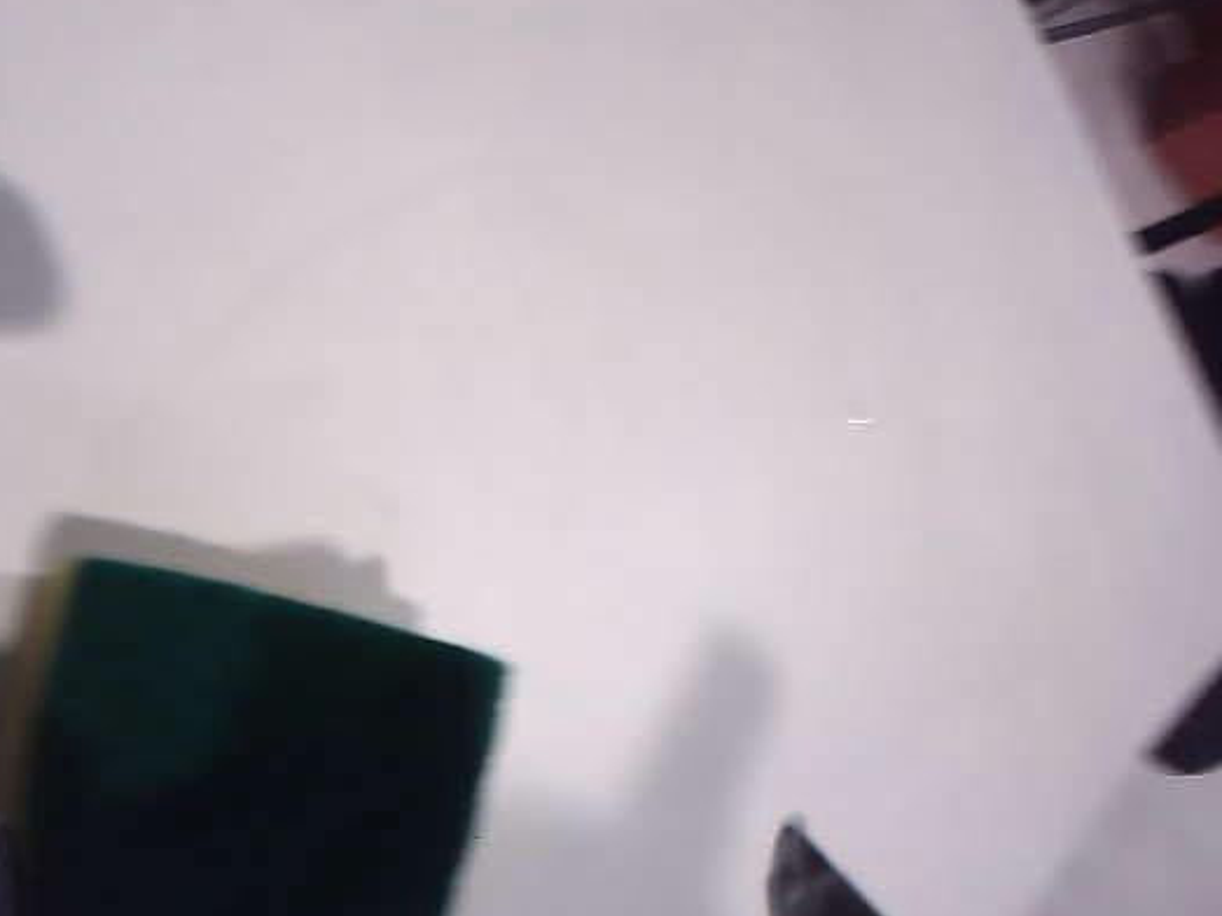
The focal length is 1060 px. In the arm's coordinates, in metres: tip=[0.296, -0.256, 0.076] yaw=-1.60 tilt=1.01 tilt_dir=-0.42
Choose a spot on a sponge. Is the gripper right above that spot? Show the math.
Sponge: pixel (253, 790)
Spot straight below the gripper: (204, 863)
Offset right in the picture ≈ 0.005 m
Offset up in the picture ≈ 0.009 m
Picture right, in the arm's axes = (cos(yaw), sin(yaw)) = (cos(-1.60), sin(-1.60)) = (-0.029, -1.000)
Picture up, in the arm's axes = (-sin(yaw), cos(yaw)) = (1.000, -0.029)
Move = offset right × picture right + offset up × picture up = 0.005 × (-0.029, -1.000) + 0.009 × (1.000, -0.029) = (0.009, -0.005) m
Target = tip + move = (0.296, -0.256) + (0.009, -0.005) = (0.305, -0.261) m
Length of the move = √(0.009² + (-0.005)²) = 0.010 m
Lined up (within 0.02 m)? 0.010 < 0.02, so yes
